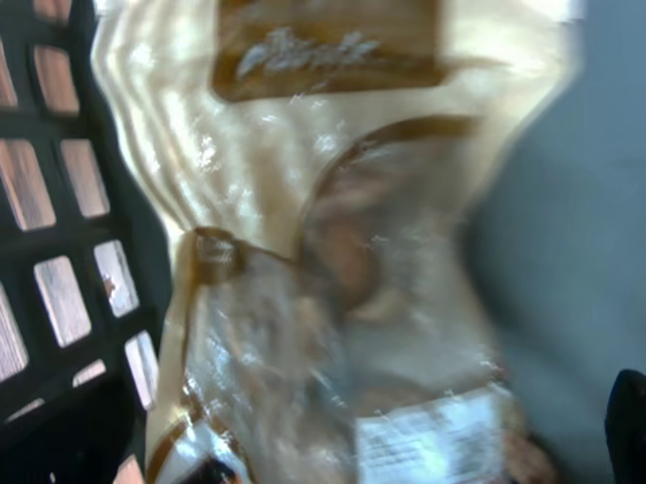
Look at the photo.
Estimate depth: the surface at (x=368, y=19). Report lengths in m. It's about 0.134m away.
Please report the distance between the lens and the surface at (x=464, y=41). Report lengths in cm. 13.1cm or so.
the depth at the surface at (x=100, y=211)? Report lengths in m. Estimated at 0.154m.
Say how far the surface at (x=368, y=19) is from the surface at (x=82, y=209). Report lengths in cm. I get 11.0cm.
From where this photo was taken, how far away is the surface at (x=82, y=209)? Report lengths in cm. It's about 14.8cm away.
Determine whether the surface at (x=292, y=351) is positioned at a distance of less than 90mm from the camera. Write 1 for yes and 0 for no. 0
